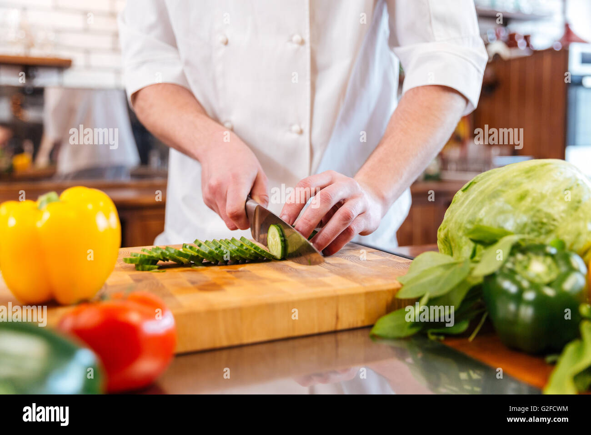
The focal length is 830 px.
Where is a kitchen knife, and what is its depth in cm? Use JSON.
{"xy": [289, 234], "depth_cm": 91.2}
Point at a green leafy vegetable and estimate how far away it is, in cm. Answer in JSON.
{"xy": [435, 280], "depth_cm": 71.8}
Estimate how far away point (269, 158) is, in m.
1.145
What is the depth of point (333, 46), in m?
1.121
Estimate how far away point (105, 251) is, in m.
0.771
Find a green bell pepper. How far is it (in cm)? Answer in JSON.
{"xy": [537, 297], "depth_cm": 64.9}
